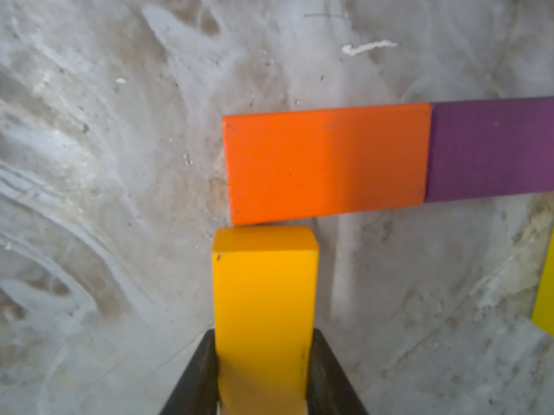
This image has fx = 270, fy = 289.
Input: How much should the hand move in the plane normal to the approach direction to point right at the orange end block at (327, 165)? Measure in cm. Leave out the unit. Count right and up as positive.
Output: [1.7, 6.0]
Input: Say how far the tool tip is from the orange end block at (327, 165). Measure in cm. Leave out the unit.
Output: 6.3
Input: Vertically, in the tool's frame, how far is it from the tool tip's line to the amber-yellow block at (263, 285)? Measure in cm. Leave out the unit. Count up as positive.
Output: 3.3
